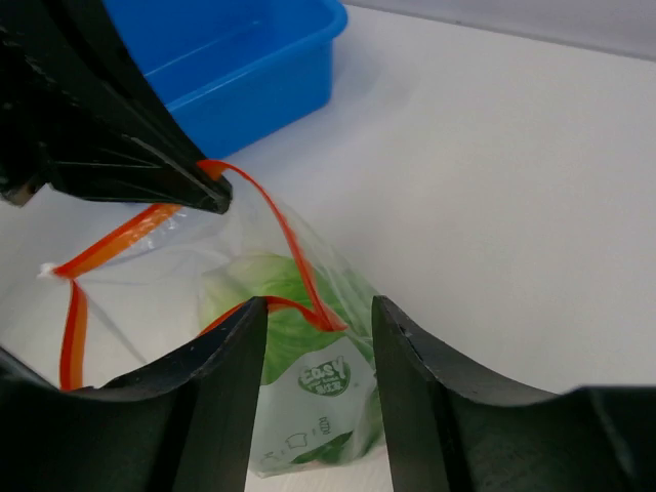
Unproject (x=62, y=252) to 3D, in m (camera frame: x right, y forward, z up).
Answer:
(-0.349, 0.522, -0.004)

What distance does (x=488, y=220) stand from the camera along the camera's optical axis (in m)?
0.452

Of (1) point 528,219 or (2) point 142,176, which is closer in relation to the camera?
(2) point 142,176

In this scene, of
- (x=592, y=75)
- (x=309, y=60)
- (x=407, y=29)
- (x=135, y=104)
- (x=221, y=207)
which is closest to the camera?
(x=135, y=104)

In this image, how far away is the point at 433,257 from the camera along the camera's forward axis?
0.440m

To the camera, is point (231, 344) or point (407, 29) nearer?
point (231, 344)

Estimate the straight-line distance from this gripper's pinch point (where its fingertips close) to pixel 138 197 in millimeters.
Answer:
124

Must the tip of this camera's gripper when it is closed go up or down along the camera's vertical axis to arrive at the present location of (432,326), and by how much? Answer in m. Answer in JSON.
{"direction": "down", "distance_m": 0.058}

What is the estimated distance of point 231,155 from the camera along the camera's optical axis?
21.92 inches

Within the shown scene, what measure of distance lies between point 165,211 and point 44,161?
0.059 metres

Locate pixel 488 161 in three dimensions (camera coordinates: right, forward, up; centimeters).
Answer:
(19.6, 48.9, 10.8)

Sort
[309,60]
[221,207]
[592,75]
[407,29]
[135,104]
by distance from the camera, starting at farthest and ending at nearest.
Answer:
[407,29] > [592,75] > [309,60] > [221,207] > [135,104]

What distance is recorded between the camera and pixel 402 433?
9.5 centimetres

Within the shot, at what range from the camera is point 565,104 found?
0.514 metres

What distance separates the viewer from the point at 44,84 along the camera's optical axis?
155mm

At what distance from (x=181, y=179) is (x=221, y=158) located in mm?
368

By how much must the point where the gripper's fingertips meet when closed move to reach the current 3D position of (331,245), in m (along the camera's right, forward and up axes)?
(0.008, 0.317, 0.025)

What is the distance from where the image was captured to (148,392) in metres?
0.063

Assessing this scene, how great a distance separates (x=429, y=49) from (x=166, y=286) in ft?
1.650

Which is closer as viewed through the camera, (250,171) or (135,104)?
(135,104)

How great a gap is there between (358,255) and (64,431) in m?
0.421

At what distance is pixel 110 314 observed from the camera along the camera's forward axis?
0.468 metres

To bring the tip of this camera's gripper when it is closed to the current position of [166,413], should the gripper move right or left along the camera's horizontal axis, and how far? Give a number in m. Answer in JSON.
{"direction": "left", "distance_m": 0.019}

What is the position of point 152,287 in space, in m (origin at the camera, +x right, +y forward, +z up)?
(-0.209, 0.476, -0.045)

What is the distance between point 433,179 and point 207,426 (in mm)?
455

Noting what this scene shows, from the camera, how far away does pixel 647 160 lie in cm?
45.9

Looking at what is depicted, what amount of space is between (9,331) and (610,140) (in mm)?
759
